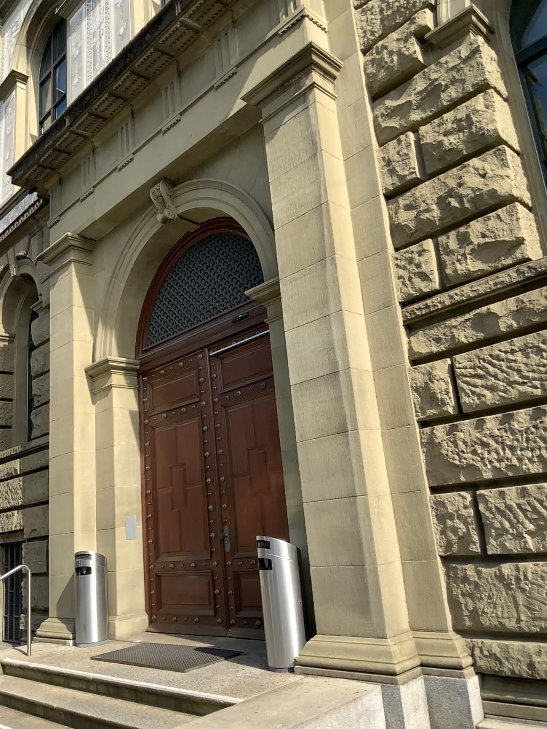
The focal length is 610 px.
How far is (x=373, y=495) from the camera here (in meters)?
4.66

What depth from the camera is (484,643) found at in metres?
4.17

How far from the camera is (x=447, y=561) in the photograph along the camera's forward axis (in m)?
4.49

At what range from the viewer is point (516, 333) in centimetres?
435

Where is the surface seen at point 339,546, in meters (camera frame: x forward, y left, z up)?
(4.82, -0.53, -1.51)

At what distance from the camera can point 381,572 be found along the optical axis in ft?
14.7

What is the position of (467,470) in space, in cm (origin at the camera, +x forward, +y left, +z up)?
(443, -142, -83)

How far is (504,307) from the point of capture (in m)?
4.46

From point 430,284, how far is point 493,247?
58 cm

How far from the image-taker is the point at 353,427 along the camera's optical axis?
4.89 m

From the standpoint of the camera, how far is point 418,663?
4.34 meters

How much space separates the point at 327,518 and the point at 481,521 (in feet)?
4.00

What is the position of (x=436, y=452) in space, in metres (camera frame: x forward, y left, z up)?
(4.62, -1.25, -0.73)

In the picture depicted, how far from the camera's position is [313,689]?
13.4 ft
